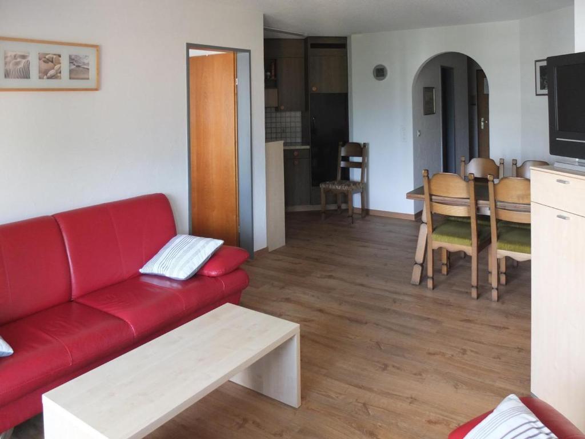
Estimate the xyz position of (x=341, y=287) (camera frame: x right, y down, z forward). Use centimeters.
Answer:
(41, 56, 437)

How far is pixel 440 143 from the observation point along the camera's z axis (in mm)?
7480

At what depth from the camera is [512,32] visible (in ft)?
19.1

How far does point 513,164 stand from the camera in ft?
16.3

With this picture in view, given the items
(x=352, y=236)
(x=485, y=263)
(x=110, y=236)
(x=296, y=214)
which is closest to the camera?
(x=110, y=236)

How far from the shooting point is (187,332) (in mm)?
2551

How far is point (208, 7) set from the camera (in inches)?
172

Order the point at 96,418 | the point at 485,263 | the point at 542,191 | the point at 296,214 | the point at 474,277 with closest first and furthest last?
1. the point at 96,418
2. the point at 542,191
3. the point at 474,277
4. the point at 485,263
5. the point at 296,214

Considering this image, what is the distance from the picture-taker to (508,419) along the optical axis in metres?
1.49

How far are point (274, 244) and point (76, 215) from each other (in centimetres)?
262

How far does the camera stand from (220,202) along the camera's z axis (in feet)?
16.9

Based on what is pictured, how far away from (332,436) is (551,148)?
170 cm

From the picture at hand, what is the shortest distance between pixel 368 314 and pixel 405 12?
3179mm

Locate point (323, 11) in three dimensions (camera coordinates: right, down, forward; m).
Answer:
(0.30, -2.02, 5.12)

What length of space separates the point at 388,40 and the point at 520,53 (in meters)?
1.60

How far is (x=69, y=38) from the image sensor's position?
11.0ft

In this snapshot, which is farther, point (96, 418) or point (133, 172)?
point (133, 172)

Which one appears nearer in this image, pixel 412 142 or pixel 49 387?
pixel 49 387

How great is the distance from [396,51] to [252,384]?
200 inches

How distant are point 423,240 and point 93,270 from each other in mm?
2477

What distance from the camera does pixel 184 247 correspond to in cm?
350

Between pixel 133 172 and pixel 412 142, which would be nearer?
pixel 133 172

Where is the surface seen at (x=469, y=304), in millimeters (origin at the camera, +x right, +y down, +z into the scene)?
(1311, 633, 3906)
